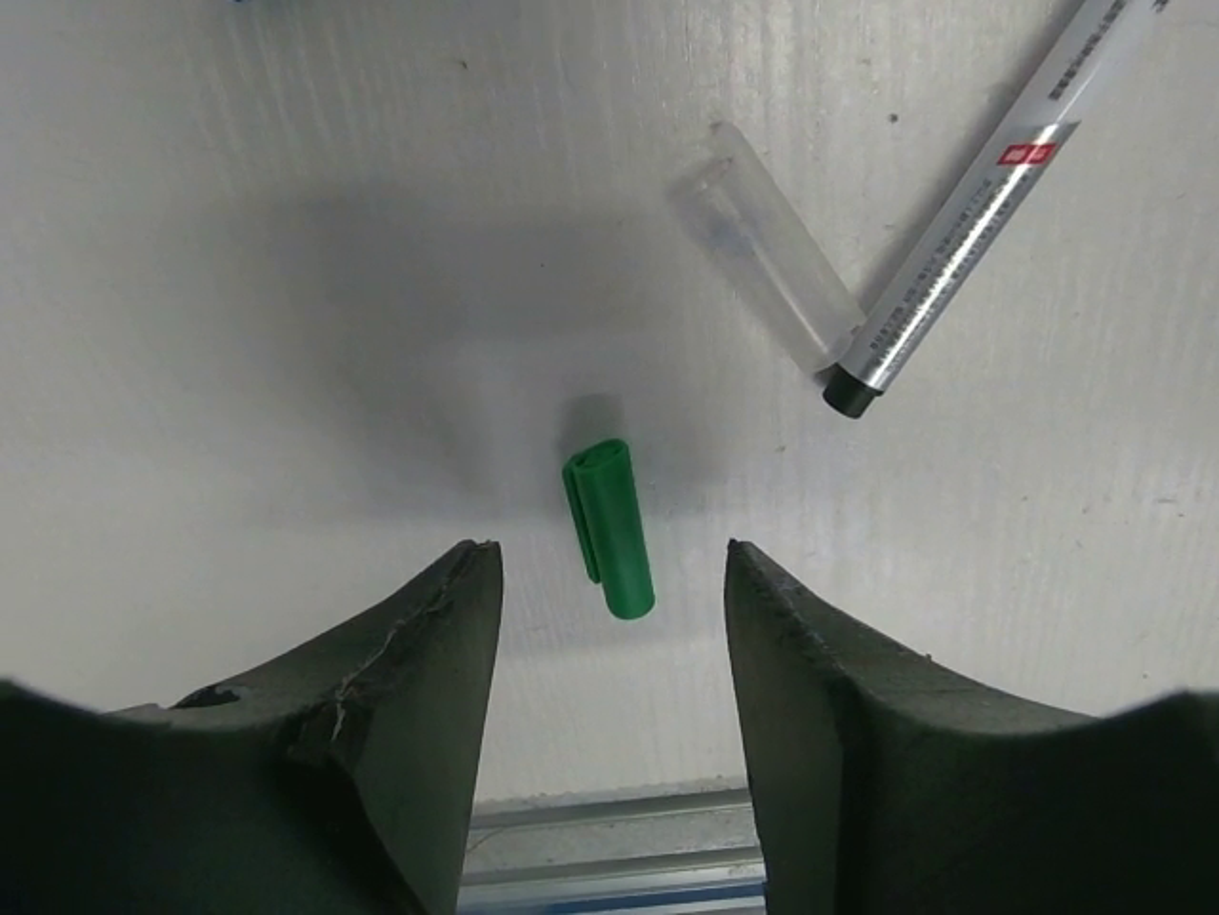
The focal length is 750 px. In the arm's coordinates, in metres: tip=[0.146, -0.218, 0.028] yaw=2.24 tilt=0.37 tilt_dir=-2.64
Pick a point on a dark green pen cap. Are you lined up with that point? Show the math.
Dark green pen cap: at (599, 481)
Where the gripper would land: (609, 537)
Error right in the image ≈ -0.002 m
Error up in the image ≈ 0.013 m
Image right, in the arm's axes = (cos(yaw), sin(yaw)) = (cos(2.24), sin(2.24)) = (-0.620, 0.784)
Image up, in the arm's axes = (-sin(yaw), cos(yaw)) = (-0.784, -0.620)
Move = error right × image right + error up × image up = -0.002 × (-0.620, 0.784) + 0.013 × (-0.784, -0.620) = (-0.009, -0.010) m
New position = tip + move = (0.146, -0.218) + (-0.009, -0.010) = (0.137, -0.228) m
Distance to move = √((-0.009)² + (-0.010)²) = 0.013 m
Lined up (within 0.02 m)? 0.013 < 0.02, so yes
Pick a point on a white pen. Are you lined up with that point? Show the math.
White pen: at (1107, 29)
Where the gripper would land: (609, 537)
Error right in the image ≈ 0.075 m
Error up in the image ≈ 0.091 m
Image right, in the arm's axes = (cos(yaw), sin(yaw)) = (cos(2.24), sin(2.24)) = (-0.620, 0.784)
Image up, in the arm's axes = (-sin(yaw), cos(yaw)) = (-0.784, -0.620)
Move = error right × image right + error up × image up = 0.075 × (-0.620, 0.784) + 0.091 × (-0.784, -0.620) = (-0.118, 0.002) m
New position = tip + move = (0.146, -0.218) + (-0.118, 0.002) = (0.028, -0.216) m
Distance to move = √((-0.118)² + 0.002²) = 0.118 m
Lined up (within 0.02 m)? 0.118 ≥ 0.02, so no
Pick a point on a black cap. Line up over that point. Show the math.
Black cap: at (848, 395)
Where the gripper would land: (609, 537)
Error right in the image ≈ 0.045 m
Error up in the image ≈ 0.032 m
Image right, in the arm's axes = (cos(yaw), sin(yaw)) = (cos(2.24), sin(2.24)) = (-0.620, 0.784)
Image up, in the arm's axes = (-sin(yaw), cos(yaw)) = (-0.784, -0.620)
Move = error right × image right + error up × image up = 0.045 × (-0.620, 0.784) + 0.032 × (-0.784, -0.620) = (-0.053, 0.015) m
New position = tip + move = (0.146, -0.218) + (-0.053, 0.015) = (0.093, -0.203) m
Distance to move = √((-0.053)² + 0.015²) = 0.055 m
Already lined up (within 0.02 m)? 0.055 ≥ 0.02, so no
